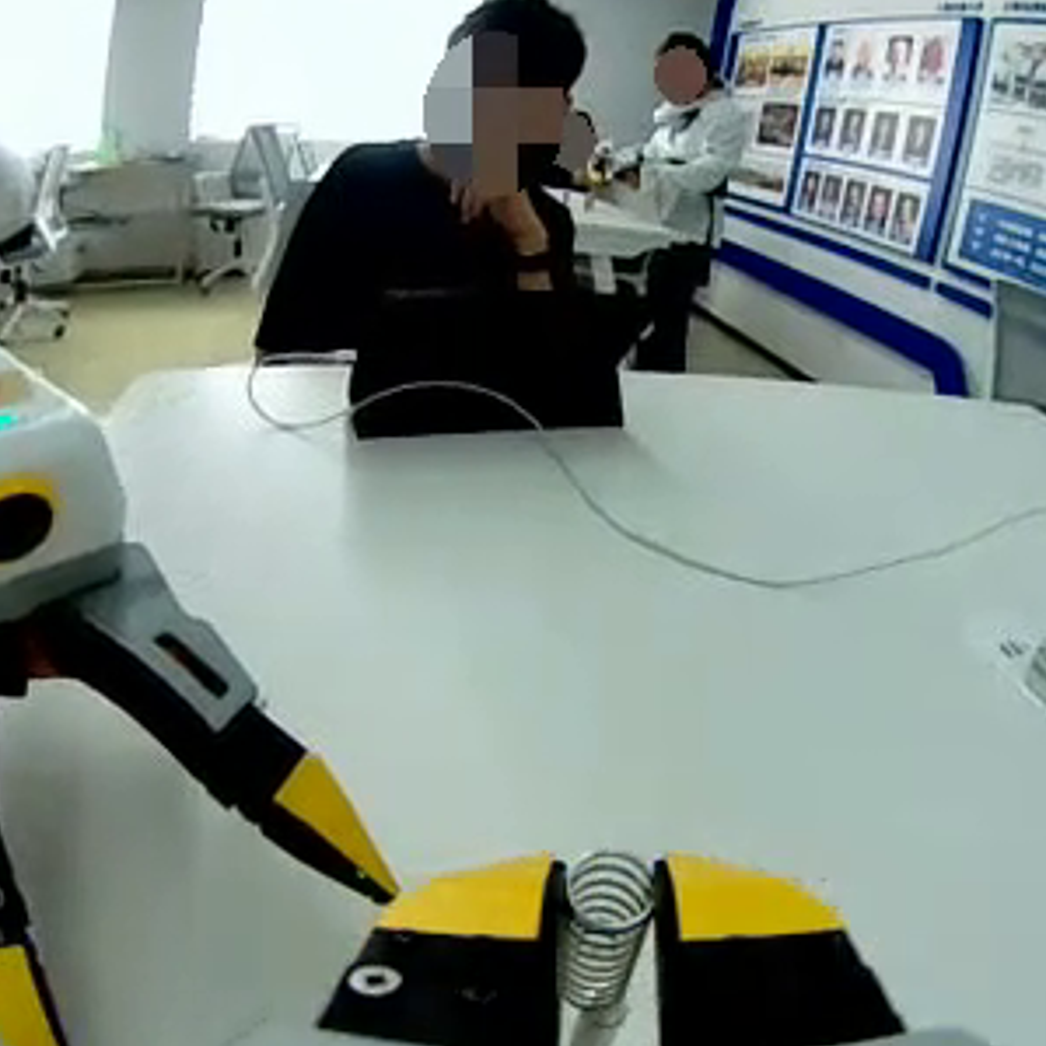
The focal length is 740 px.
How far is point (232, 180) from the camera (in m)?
3.586
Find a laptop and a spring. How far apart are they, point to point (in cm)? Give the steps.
Laptop: pixel (540, 348), depth ≈ 56.1 cm
Spring: pixel (610, 886), depth ≈ 11.5 cm
Offset across the image ≈ 19.9 cm
Depth offset = 56.1 - 11.5 = 44.6 cm
Total distance = √(offset across the image² + depth offset²) = √(19.9² + 44.6²) = 48.8 cm
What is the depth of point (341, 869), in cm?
17.9
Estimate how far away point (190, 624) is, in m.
0.191
